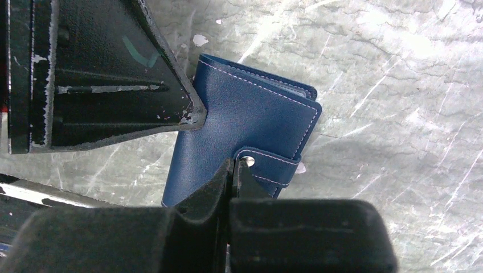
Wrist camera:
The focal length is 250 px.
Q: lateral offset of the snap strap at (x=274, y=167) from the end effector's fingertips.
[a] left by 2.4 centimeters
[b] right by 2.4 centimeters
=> b
